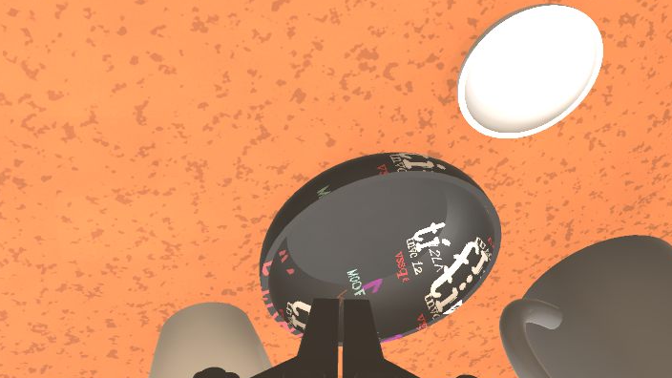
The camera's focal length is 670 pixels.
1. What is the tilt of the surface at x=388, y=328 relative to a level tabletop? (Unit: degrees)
~86 degrees
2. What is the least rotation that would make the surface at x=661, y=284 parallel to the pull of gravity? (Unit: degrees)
~5 degrees
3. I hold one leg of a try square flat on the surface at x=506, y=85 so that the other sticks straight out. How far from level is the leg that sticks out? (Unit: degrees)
~90 degrees
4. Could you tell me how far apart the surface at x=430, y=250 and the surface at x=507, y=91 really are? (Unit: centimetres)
~7.6 cm
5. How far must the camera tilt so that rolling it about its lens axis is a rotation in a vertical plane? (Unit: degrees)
~47 degrees
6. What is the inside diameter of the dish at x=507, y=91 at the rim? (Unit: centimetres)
~4.6 cm
